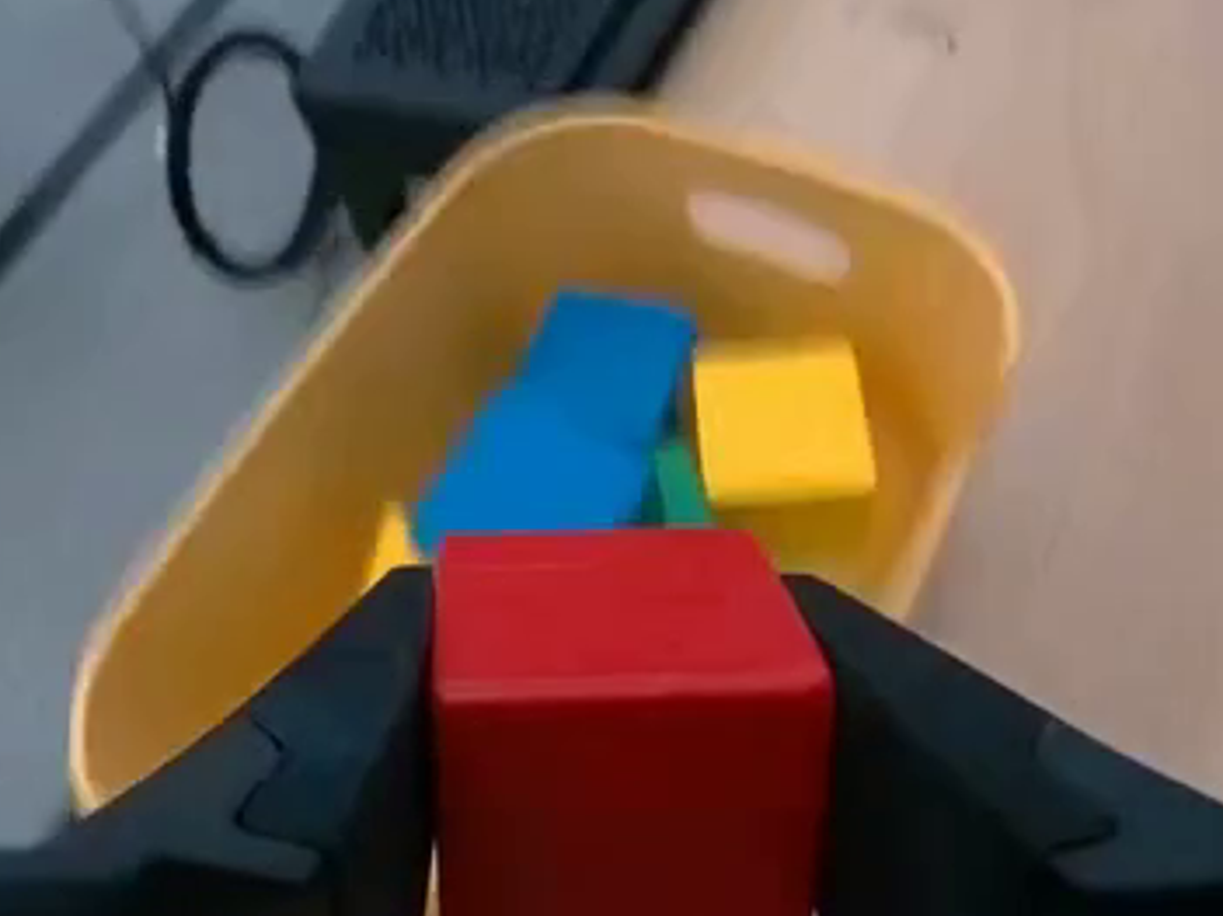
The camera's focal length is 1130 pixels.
1. If someone viewed this photo upside down, would the yellow cube at (785, 444) look lower than the red block at (628, 670) to them?
yes
2. If the yellow cube at (785, 444) were put where the red block at (628, 670) is and the red block at (628, 670) where the yellow cube at (785, 444) is, would the red block at (628, 670) be moving toward the camera?
no
3. A laser rangefinder at the camera fires one pulse that strikes both the blue block at (614, 343) and the red block at (628, 670). Does the reflection off the blue block at (614, 343) come back later?
yes
